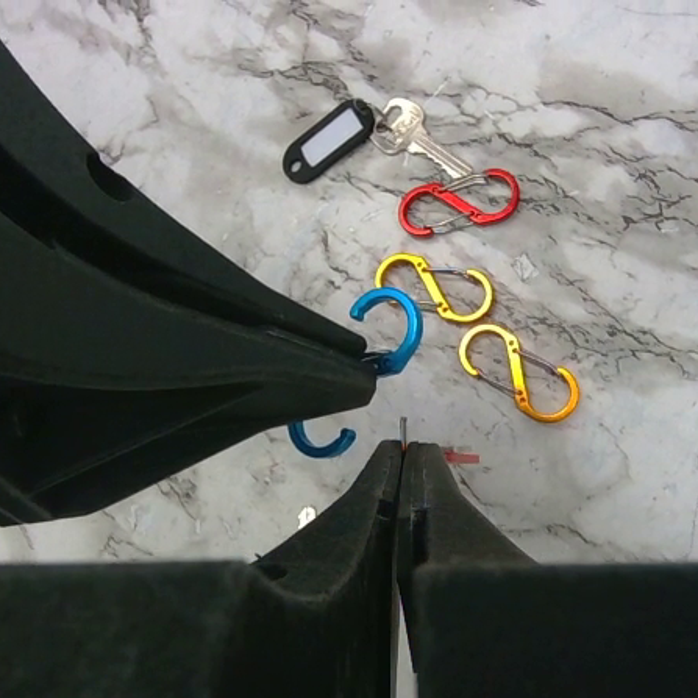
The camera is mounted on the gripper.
Tip to tip, the black tag seen at (x=344, y=131) measures about 0.048 m.
The distance from the blue clip seen at (x=389, y=363) to the black tag seen at (x=344, y=131) is 0.158 m.
Of the pair the blue clip seen at (x=389, y=363) and the black tag seen at (x=344, y=131), the one farther out is the black tag.
